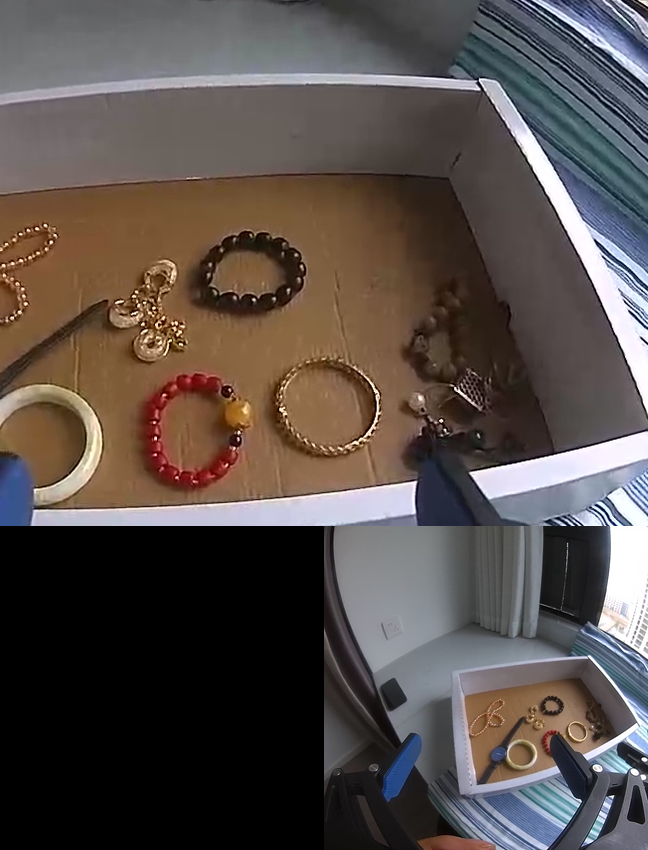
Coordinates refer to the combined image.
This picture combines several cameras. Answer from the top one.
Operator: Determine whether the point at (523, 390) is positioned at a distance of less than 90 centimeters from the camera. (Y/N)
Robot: Y
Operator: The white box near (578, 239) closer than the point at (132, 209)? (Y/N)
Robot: Y
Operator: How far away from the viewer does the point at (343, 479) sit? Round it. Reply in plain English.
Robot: The point at (343, 479) sits about 32 centimeters away.
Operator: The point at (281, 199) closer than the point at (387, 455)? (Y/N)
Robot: N
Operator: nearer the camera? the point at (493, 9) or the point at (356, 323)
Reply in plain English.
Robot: The point at (356, 323) is closer to the camera.
